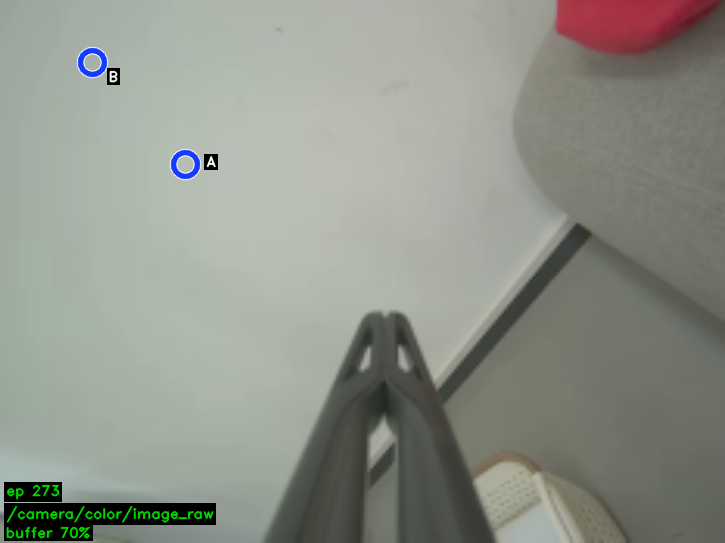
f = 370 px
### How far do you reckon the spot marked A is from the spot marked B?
154 millimeters

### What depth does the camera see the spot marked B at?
498 millimeters

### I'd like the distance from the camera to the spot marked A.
561 millimeters

